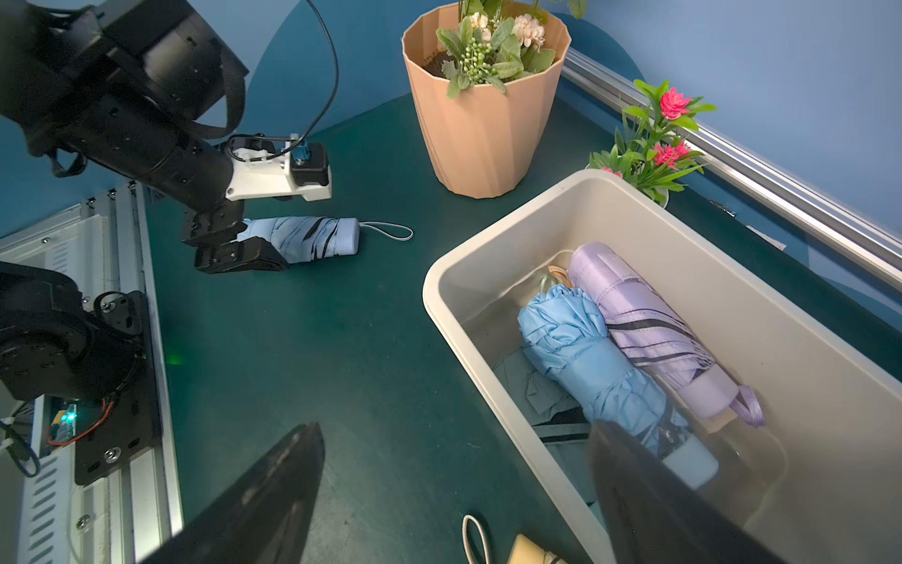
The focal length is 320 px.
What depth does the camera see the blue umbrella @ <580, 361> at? The depth is 26.9 centimetres.
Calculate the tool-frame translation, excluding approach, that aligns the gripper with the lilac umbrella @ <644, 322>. It's 16.0 centimetres to the right and 6.5 centimetres down in the gripper's frame.
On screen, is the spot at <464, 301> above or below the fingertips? In the image, the spot at <464, 301> is above the fingertips.
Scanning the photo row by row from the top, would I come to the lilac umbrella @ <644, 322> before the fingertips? Yes.
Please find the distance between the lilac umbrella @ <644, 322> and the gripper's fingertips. My estimate: 23.3 centimetres.
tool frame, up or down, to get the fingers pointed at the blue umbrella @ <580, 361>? To aim directly at the blue umbrella @ <580, 361>, the end effector must shift, in its own frame, down.
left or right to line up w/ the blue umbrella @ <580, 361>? The blue umbrella @ <580, 361>? right.
